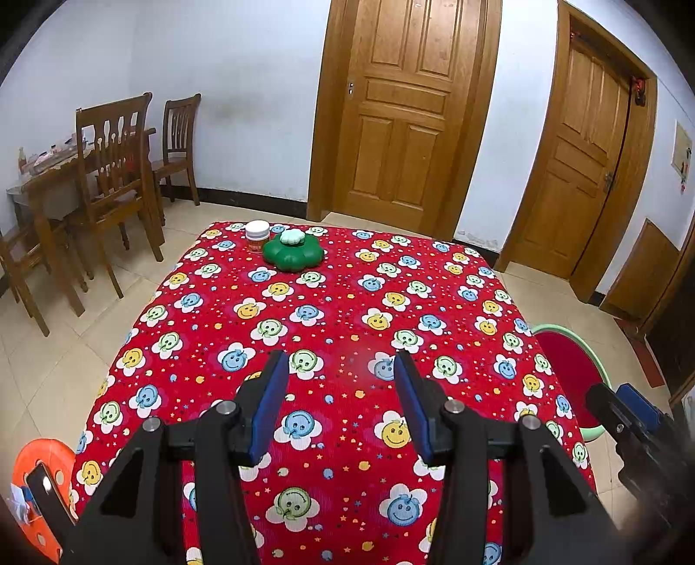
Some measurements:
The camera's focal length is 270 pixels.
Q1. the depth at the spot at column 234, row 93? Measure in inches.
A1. 53

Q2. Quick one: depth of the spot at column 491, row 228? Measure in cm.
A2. 148

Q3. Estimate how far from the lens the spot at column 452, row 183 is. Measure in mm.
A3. 1467

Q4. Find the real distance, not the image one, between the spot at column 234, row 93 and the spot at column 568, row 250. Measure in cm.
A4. 275

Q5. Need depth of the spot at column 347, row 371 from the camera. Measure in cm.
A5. 26

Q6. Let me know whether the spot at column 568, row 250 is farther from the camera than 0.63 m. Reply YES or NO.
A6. YES.

